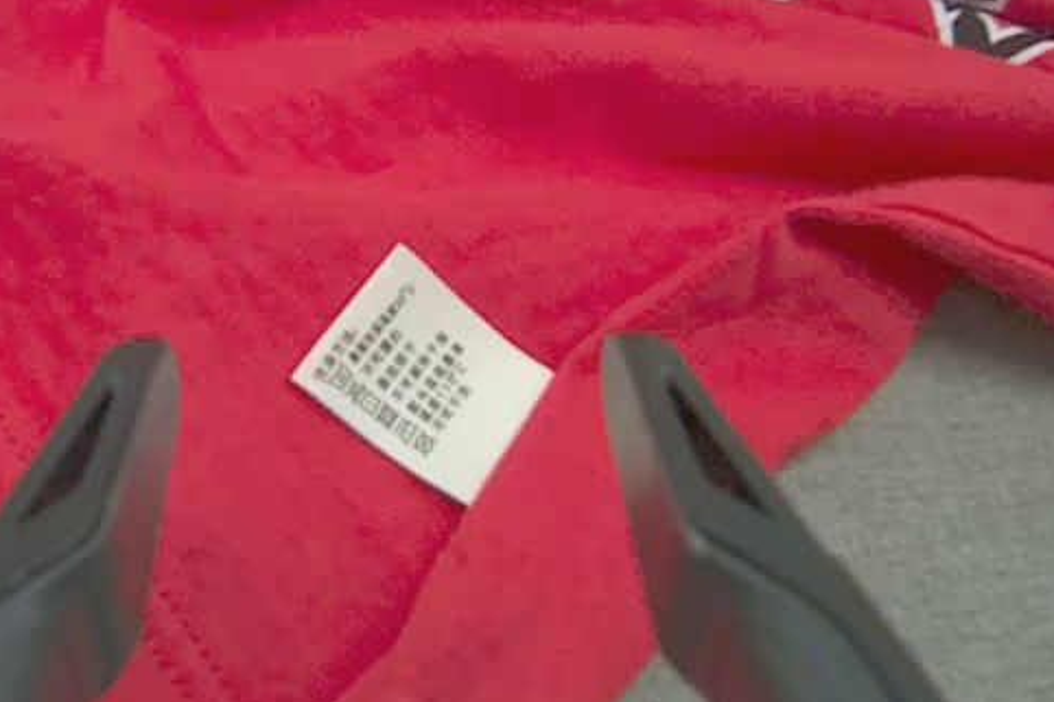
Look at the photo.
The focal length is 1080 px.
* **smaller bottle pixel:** No smaller bottle visible
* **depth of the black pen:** Black pen not visible
